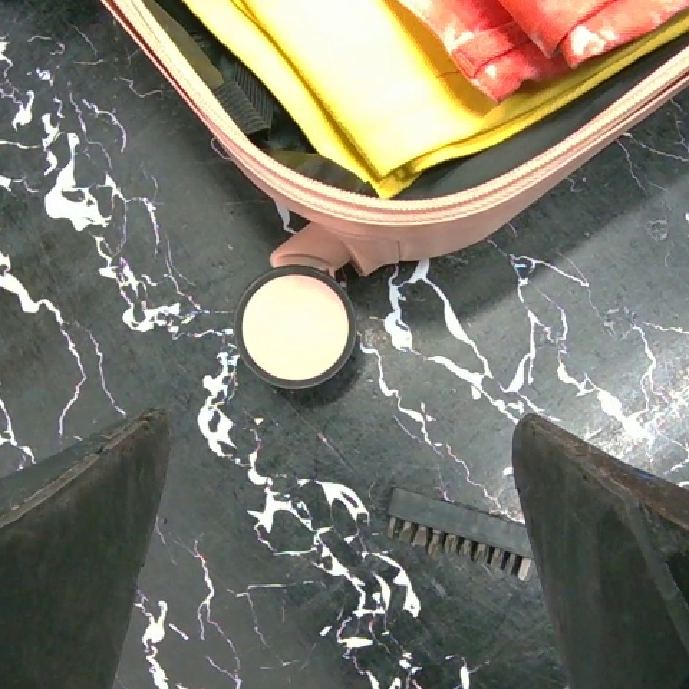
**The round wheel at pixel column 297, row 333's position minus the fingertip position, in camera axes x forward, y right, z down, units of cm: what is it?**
(12.1, -1.9, -2.5)

